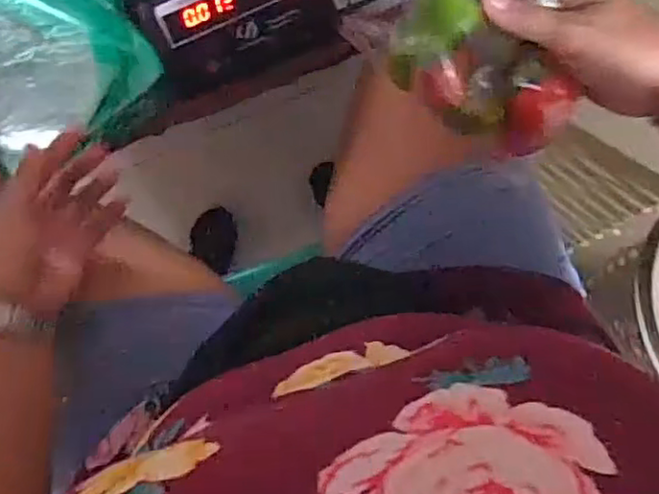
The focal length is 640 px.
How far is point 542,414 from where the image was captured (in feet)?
0.739

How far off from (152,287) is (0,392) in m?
0.135

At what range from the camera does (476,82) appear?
14.83 inches

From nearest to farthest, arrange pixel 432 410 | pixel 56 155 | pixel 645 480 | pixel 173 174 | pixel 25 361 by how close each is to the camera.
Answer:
pixel 645 480, pixel 432 410, pixel 25 361, pixel 56 155, pixel 173 174

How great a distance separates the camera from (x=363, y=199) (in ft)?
1.880

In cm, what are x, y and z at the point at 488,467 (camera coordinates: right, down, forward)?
(4.9, 6.6, 21.3)

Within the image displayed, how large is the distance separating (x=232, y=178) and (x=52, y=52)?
517 mm

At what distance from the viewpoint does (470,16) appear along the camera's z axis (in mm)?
364

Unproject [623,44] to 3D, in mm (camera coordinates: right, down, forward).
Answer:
(157, -109, 336)

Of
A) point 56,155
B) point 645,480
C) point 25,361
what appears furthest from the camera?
point 56,155

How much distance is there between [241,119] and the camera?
1061 mm

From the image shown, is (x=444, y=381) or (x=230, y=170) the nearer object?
(x=444, y=381)

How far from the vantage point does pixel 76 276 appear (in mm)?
475

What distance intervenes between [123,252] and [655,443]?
0.405 meters

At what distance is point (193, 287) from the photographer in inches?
21.19

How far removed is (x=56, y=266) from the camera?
46.1 cm

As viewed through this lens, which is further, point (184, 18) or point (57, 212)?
point (184, 18)

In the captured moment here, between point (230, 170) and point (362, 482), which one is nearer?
point (362, 482)

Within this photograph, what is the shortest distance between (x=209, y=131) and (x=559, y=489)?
3.016 ft

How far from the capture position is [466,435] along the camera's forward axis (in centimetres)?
22.3

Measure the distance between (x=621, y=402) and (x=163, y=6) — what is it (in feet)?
1.625

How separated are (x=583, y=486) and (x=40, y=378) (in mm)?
351

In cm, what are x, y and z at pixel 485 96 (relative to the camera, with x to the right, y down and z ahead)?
(9.4, -9.2, 37.8)
